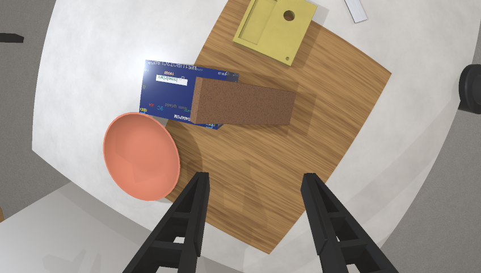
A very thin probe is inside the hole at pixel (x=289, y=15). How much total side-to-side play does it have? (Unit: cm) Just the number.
1.6
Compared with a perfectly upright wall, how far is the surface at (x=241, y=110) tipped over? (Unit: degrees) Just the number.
42
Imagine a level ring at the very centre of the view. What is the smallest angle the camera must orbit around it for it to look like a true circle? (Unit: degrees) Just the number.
16
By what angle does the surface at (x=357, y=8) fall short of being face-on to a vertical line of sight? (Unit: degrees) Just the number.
0
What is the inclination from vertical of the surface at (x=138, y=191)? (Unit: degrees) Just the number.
35
